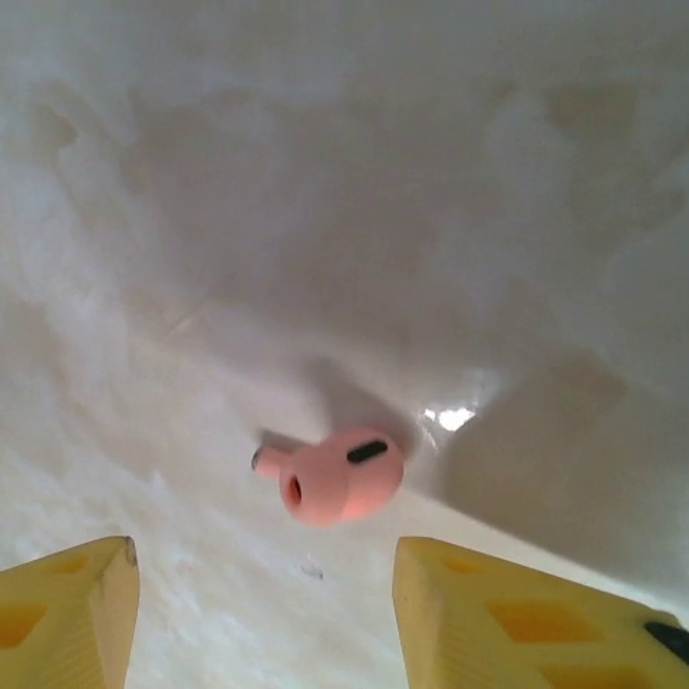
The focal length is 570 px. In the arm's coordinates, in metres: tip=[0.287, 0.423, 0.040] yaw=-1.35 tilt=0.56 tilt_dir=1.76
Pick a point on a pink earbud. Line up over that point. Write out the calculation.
Pink earbud: at (340, 480)
Going straight down, the gripper lands at: (292, 532)
Gap right in the image ≈ 0.007 m
Gap up in the image ≈ 0.012 m
Image right, in the arm's axes = (cos(yaw), sin(yaw)) = (cos(-1.35), sin(-1.35)) = (0.219, -0.976)
Image up, in the arm's axes = (-sin(yaw), cos(yaw)) = (0.976, 0.219)
Move = gap right * image right + gap up * image up = 0.007 * (0.219, -0.976) + 0.012 * (0.976, 0.219) = (0.013, -0.004) m
Target = tip + move = (0.287, 0.423) + (0.013, -0.004) = (0.300, 0.419) m
Distance to move = sqrt(0.013^2 + (-0.004)^2) = 0.014 m
Lined up before moving (within 0.02 m)? 0.014 < 0.02, so yes
